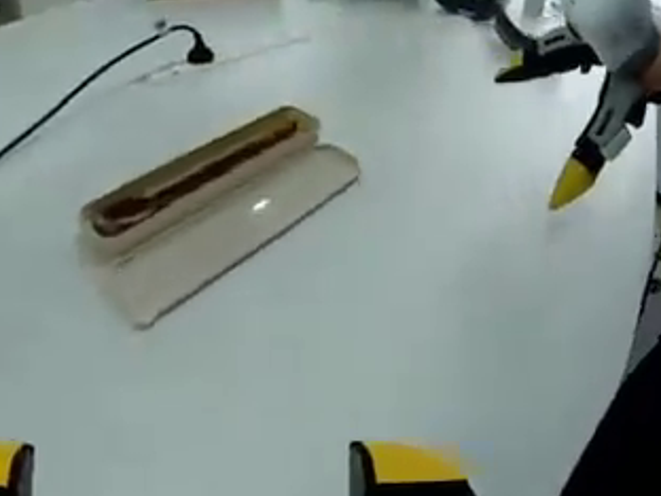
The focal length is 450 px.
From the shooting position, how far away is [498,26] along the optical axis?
30.65 inches

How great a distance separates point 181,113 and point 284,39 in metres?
0.28

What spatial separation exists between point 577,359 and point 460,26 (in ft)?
2.51

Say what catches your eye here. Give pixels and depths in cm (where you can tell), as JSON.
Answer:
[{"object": "round white table", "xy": [244, 408], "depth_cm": 23.8}, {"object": "long cutlery case", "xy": [198, 176], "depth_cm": 35.9}, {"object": "pale lid", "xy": [234, 229], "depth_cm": 33.4}, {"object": "black cable", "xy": [7, 153]}]

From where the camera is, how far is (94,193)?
1.130 feet

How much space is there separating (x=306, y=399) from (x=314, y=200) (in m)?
0.17

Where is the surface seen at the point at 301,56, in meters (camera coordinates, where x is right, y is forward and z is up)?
(-0.030, 0.599, 0.271)

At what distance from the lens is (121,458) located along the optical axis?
0.20m

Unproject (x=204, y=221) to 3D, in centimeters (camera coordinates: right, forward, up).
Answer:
(-9.7, 33.4, 2.1)

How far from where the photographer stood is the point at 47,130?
410 mm

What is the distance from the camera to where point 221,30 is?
65.5 cm

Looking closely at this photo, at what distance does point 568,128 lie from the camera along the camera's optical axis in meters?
0.56

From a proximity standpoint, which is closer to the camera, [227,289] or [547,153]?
[227,289]

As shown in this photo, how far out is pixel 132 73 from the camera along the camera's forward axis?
520 mm

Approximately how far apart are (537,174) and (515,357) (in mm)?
247

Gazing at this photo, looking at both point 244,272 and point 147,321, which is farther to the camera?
point 244,272

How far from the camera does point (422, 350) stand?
28.3 cm

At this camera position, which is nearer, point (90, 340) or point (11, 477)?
point (11, 477)
